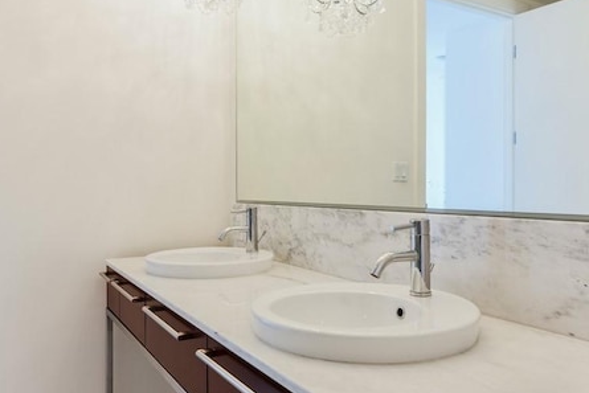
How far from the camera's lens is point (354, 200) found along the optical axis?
160cm

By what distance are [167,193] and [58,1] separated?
2.81 ft

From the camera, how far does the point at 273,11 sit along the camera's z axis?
6.74ft

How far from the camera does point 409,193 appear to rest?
1.36m

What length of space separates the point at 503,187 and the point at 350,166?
25.0 inches

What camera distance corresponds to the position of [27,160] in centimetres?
181

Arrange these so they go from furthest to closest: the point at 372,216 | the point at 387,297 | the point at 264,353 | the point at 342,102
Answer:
1. the point at 342,102
2. the point at 372,216
3. the point at 387,297
4. the point at 264,353

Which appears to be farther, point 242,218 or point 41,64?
point 242,218

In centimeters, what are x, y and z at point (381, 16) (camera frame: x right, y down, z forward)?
(27, -56, 151)

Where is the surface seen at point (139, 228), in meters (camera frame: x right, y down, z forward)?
(-0.65, 0.13, 2.04)

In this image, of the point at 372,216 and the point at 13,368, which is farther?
the point at 13,368

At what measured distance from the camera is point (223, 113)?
225cm

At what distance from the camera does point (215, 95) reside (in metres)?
2.22

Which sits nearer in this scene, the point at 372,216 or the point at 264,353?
the point at 264,353

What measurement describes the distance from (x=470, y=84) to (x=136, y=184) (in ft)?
4.58

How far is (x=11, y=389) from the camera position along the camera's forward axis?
181 centimetres

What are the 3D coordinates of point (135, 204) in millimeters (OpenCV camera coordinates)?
(-665, 33, 2031)

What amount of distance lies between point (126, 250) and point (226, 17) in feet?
3.79

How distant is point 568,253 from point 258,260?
975mm

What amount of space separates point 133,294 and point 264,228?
61cm

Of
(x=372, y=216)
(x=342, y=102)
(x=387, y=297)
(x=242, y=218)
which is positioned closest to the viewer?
(x=387, y=297)

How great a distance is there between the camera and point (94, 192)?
194cm

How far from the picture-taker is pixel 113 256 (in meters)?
1.99
